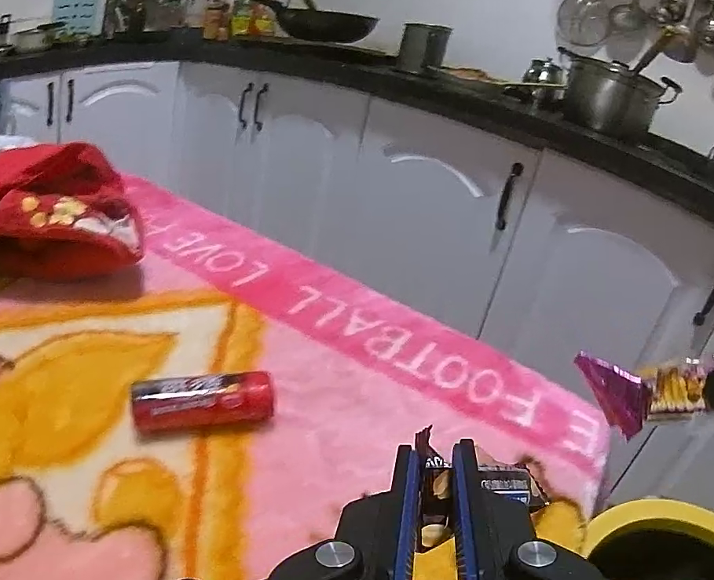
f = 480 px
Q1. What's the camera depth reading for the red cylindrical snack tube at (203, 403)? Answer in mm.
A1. Around 275 mm.

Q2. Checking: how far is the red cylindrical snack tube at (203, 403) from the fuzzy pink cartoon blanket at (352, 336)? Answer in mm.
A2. Around 162 mm.

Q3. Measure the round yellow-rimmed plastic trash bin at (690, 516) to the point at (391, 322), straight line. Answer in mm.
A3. Around 332 mm.

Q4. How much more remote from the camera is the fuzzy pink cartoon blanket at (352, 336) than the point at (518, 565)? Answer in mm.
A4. Around 340 mm.

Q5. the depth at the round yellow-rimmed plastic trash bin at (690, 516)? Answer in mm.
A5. Around 320 mm.

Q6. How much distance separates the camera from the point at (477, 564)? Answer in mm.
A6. Around 71 mm.

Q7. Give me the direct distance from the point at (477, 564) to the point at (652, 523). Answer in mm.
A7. Around 374 mm.

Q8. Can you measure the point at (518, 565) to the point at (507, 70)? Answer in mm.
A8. Around 1459 mm.

